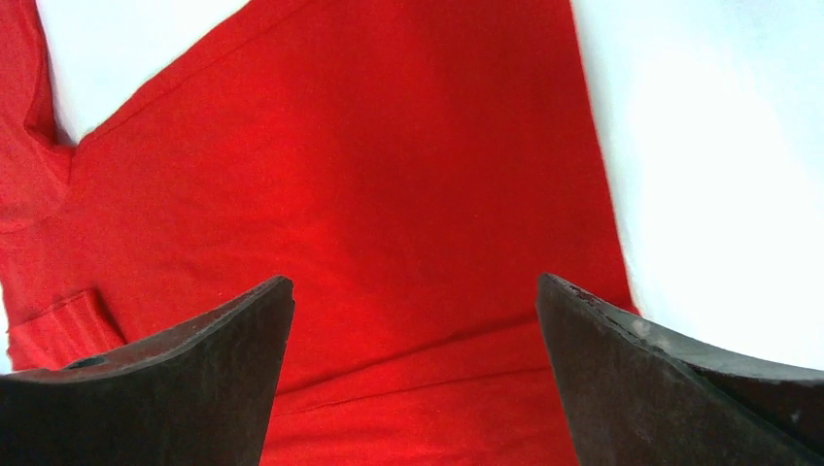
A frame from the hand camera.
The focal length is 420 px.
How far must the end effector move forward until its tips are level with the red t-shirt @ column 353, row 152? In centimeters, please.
9.9 cm
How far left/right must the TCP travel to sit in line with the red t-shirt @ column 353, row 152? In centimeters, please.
3.4 cm left
